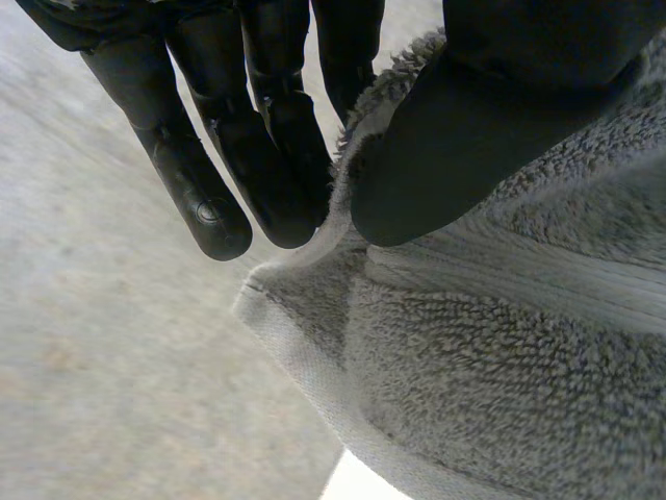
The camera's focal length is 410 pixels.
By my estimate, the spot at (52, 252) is 0.550 meters from the camera.
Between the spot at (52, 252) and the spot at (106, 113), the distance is 0.224 meters.
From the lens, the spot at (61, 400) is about 0.517 meters away.
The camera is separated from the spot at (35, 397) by 0.509 meters.
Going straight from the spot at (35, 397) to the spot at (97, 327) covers 0.105 meters.
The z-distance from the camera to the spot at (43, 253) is 0.546 meters.
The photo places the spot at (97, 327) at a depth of 0.548 meters.
